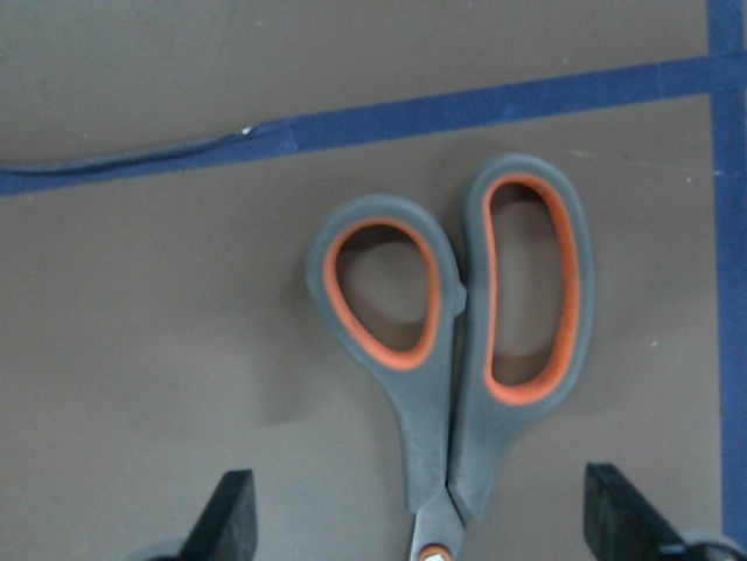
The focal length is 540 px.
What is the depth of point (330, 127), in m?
0.149
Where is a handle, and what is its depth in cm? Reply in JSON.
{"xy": [494, 411], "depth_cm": 15.9}
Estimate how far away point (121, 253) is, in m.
0.153
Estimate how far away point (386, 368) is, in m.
0.155
